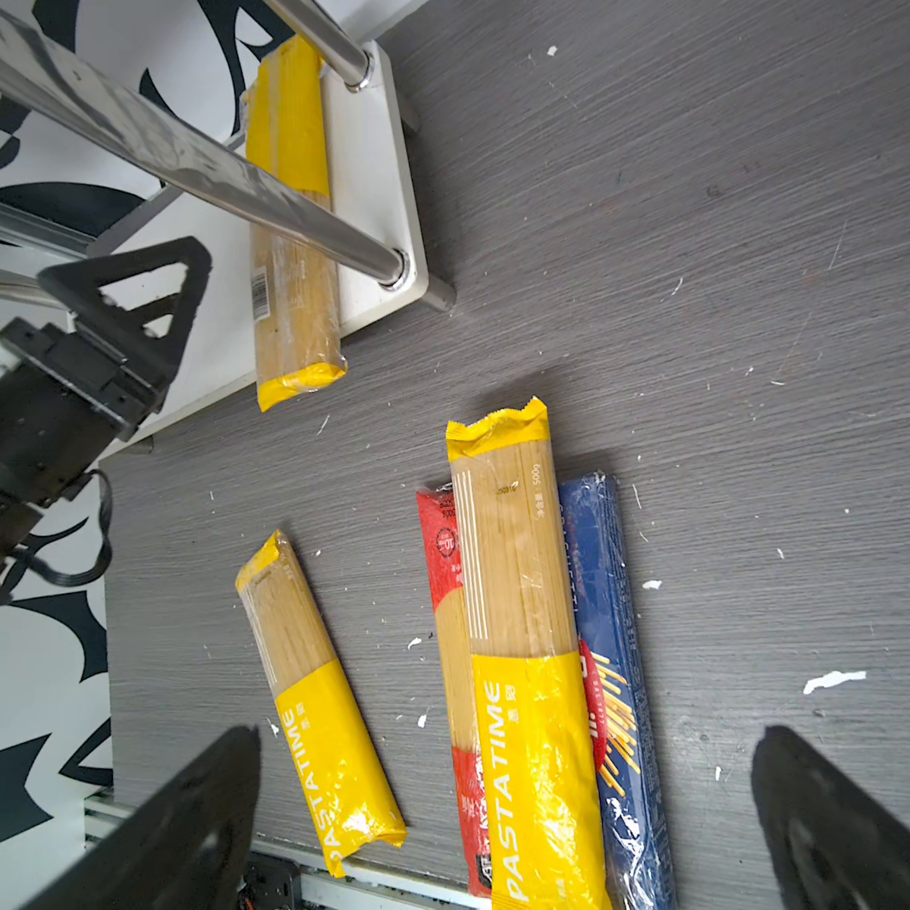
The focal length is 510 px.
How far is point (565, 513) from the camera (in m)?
0.35
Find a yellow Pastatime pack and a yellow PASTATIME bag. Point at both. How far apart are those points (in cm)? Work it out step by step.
Yellow Pastatime pack: at (541, 791), depth ≈ 32.2 cm
Yellow PASTATIME bag: at (339, 769), depth ≈ 45.1 cm
Offset across the image ≈ 18.4 cm
Depth offset = 45.1 - 32.2 = 12.9 cm
Straight-line distance = sqrt(offset across the image^2 + depth offset^2) = sqrt(18.4^2 + 12.9^2) = 22.5 cm
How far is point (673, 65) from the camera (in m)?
0.36
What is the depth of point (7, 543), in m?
0.26
